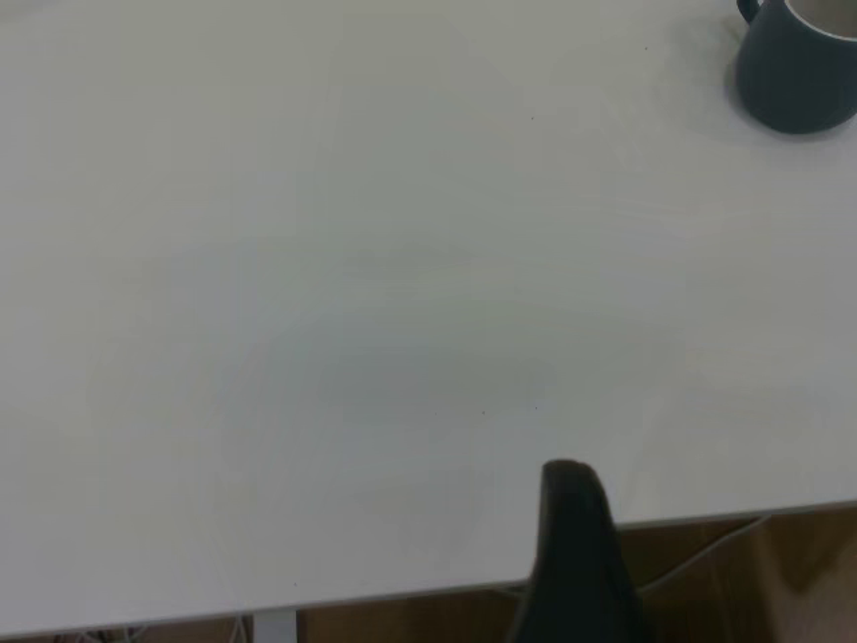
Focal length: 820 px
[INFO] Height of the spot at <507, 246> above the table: 0.0 cm
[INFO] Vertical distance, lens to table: 45.5 cm
